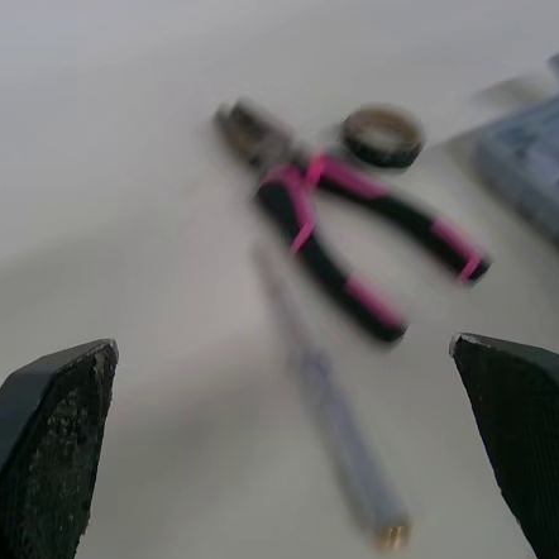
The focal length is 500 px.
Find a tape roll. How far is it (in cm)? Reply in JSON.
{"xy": [383, 138], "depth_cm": 26.0}
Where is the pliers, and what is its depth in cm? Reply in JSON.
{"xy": [294, 171], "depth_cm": 23.0}
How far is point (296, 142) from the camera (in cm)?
25.7
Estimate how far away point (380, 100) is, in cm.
28.5
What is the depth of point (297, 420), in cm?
17.0
